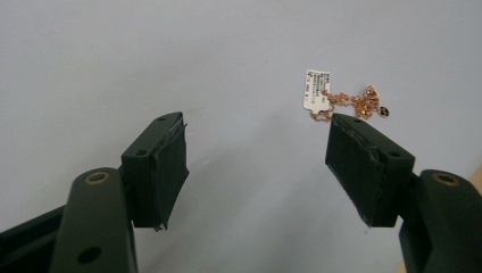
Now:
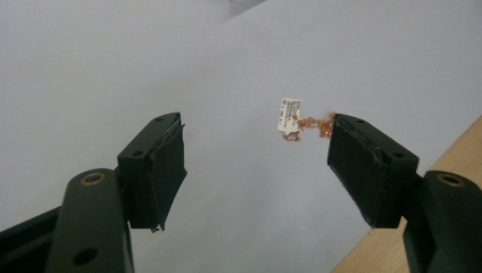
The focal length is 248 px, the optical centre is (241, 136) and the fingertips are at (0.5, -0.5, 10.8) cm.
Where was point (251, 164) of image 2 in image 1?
[272, 150]
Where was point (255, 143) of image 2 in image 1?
[276, 124]
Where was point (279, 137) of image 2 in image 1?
[305, 116]
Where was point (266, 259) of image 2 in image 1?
out of view
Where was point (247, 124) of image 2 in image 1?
[265, 100]
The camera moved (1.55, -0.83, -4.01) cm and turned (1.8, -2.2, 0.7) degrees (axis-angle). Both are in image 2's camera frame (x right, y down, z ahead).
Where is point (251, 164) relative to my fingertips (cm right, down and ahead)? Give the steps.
Same point in image 1: (272, 150)
Lens distortion: small
Corrected for the turn = (272, 150) rotated by (-1.8, 2.2, -0.7) degrees = (282, 157)
Parallax in x = 282 - 251 = 31 px
Pixels from centre = 282 - 241 = 41 px
Depth = (focal length × move right - pixels from centre × move ahead) / parallax = (248 × 1.55 - 41 × (-4.01)) / 31 = (384.4 - (-164.41)) / 31 = 548.81 / 31 = 17.7 cm
Right of the camera = (x - centre x) × depth / focal length = (251 - 241) × 17.7 / 248 = 0.7 cm
Down from the camera = (y - centre y) × depth / focal length = (164 - 136) × 17.7 / 248 = 2.0 cm
From the fingertips = (right, down, depth) - fingertips = (0.7, 2.0, 17.7) - (0.5, -0.5, 10.8) = (0.2, 2.5, 6.9) cm
Would closing now pinch that exact spot? no
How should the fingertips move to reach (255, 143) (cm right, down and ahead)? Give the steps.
Same point in image 1: (276, 124)
Lens distortion: small
Corrected for the turn = (276, 124) rotated by (-1.8, 2.2, -0.7) degrees = (286, 131)
Parallax in x = 286 - 255 = 31 px
Pixels from centre = 286 - 241 = 45 px
Depth = (focal length × move right - pixels from centre × move ahead) / parallax = (248 × 1.55 - 45 × (-4.01)) / 31 = (384.4 - (-180.45)) / 31 = 564.85 / 31 = 18.2 cm
Right of the camera = (x - centre x) × depth / focal length = (255 - 241) × 18.2 / 248 = 1.0 cm
Down from the camera = (y - centre y) × depth / focal length = (143 - 136) × 18.2 / 248 = 0.5 cm
From the fingertips = (right, down, depth) - fingertips = (1.0, 0.5, 18.2) - (0.5, -0.5, 10.8) = (0.5, 1.0, 7.4) cm
Would closing now pinch that exact spot? no
